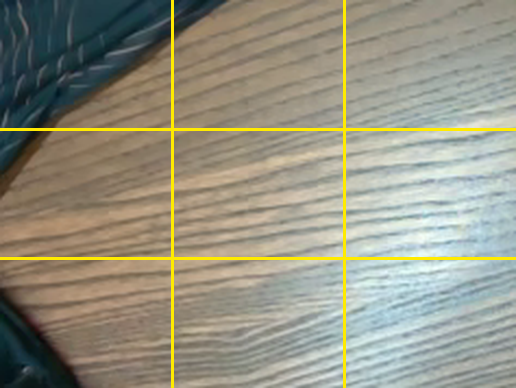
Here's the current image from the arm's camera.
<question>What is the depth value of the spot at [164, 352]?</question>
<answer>13 in</answer>
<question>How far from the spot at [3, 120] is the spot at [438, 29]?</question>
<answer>9 in</answer>
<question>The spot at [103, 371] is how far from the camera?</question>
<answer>14 in</answer>
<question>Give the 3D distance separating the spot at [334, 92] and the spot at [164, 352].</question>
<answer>6 in</answer>
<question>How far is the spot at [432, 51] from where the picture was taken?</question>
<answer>12 in</answer>
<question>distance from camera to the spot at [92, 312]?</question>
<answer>14 in</answer>
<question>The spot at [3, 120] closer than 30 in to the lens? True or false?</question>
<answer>True</answer>
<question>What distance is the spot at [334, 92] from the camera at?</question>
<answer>13 in</answer>
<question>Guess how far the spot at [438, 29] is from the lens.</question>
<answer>12 in</answer>
